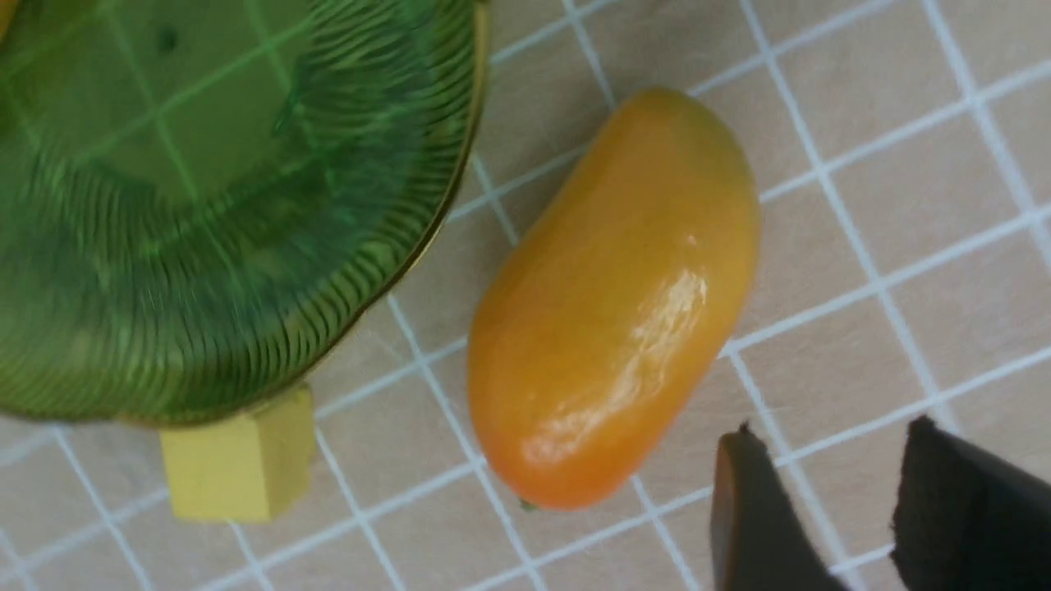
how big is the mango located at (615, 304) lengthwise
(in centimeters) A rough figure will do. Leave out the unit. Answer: 11
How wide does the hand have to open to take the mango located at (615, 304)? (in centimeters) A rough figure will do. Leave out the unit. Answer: 6
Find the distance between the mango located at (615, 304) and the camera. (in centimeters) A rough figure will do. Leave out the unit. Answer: 20
